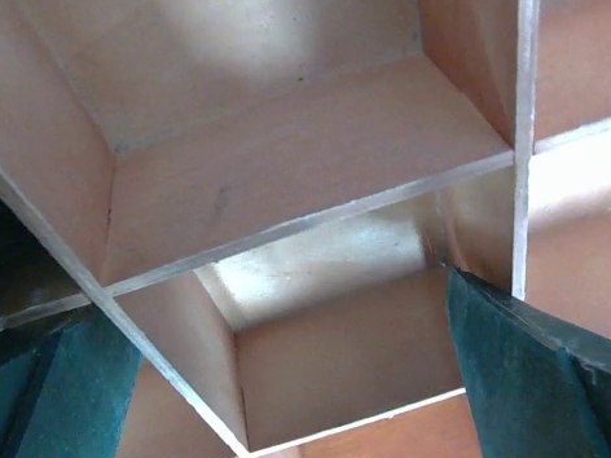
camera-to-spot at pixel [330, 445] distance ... 21.0cm
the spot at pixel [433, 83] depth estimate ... 11.2cm
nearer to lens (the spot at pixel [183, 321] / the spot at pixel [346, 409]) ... the spot at pixel [183, 321]
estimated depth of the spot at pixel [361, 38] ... 11.9cm
